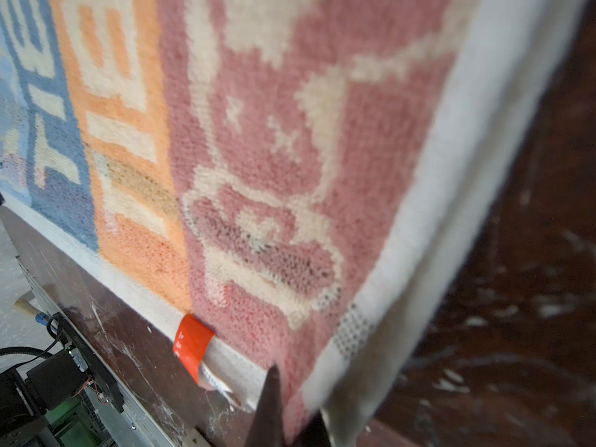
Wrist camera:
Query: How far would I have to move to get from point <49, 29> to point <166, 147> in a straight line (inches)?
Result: 2.6 inches
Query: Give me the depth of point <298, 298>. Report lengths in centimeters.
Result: 7.6 centimeters
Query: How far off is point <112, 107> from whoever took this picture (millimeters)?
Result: 90 millimeters
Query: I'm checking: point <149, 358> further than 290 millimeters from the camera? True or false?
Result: False
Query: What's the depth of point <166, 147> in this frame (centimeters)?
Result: 8.2 centimeters
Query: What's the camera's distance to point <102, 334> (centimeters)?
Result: 29.9 centimeters
